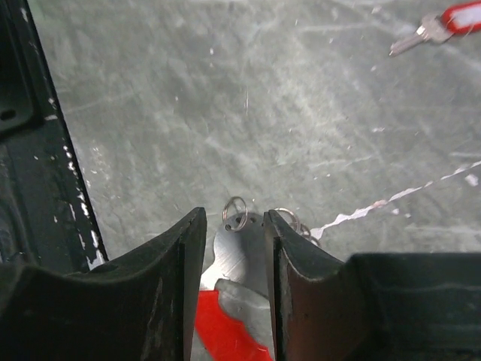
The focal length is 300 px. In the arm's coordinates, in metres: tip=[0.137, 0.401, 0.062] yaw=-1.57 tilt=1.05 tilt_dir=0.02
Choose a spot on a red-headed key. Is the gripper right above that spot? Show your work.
Red-headed key: pixel (461, 19)
Spot straight below the gripper: (243, 215)
Offset right in the picture ≈ 0.162 m
Offset up in the picture ≈ 0.147 m
Picture right, in the arm's axes = (cos(yaw), sin(yaw)) = (cos(-1.57), sin(-1.57)) = (0.001, -1.000)
Picture up, in the arm's axes = (-sin(yaw), cos(yaw)) = (1.000, 0.001)
Move = offset right · picture right + offset up · picture up = 0.162 · (0.001, -1.000) + 0.147 · (1.000, 0.001) = (0.147, -0.162) m
Goal = tip + move = (0.137, 0.401) + (0.147, -0.162) = (0.284, 0.239) m
Length of the move = √(0.147² + (-0.162)²) = 0.219 m
Lined up (within 0.02 m)? 0.219 ≥ 0.02, so no
